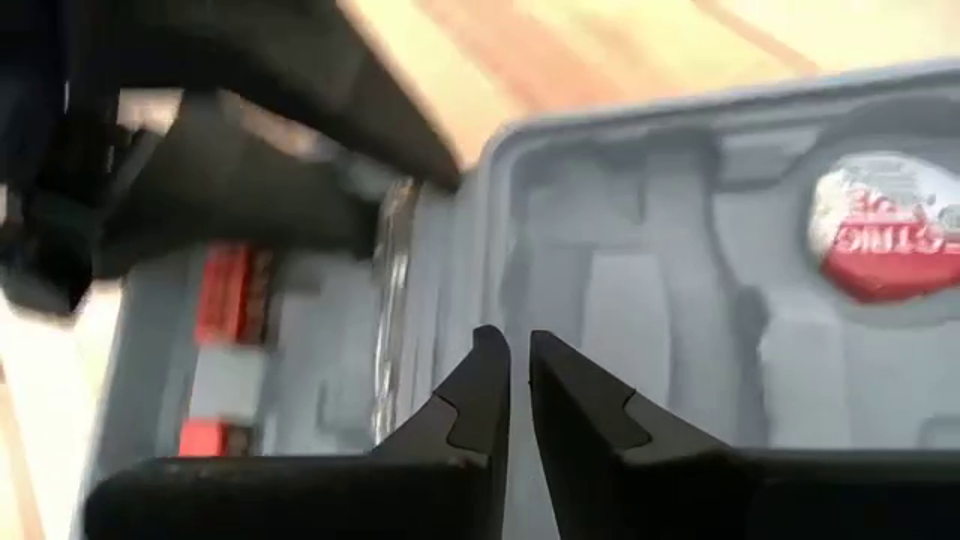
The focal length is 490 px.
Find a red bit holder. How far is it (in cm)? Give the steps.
Position in the image: (234, 293)
Edge pixels: (201, 292), (267, 300)
Span in pixels = sqrt((267 - 201)^2 + (300 - 292)^2) = 66 px
Actual span ≈ 2.3 cm
Depth = focal length * actual span / span in pixels = 490 * 2.3 / 66 = 17.1 cm
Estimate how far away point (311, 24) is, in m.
0.10
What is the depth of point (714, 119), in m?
0.12
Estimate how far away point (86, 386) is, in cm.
20.4
